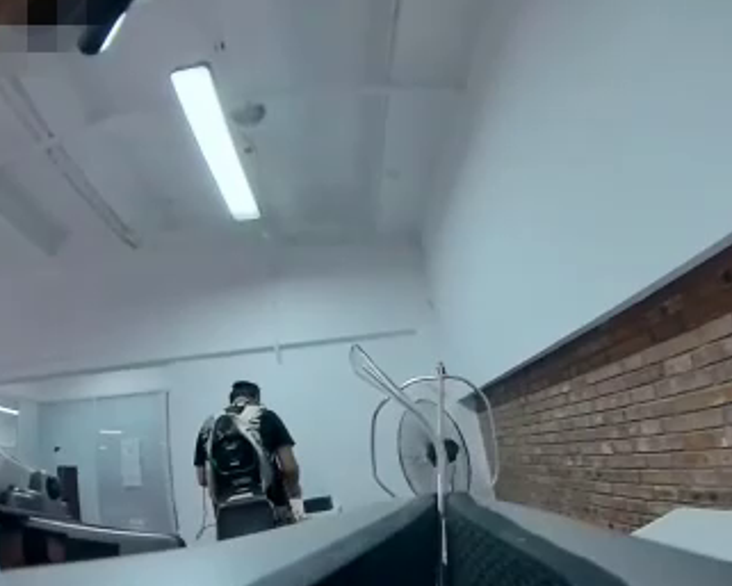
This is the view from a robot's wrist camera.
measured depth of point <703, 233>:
0.54 metres.
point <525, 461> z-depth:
1.77 metres.
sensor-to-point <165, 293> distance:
3.22 metres.
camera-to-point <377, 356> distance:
2.94 metres.
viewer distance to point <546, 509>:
1.51 metres.
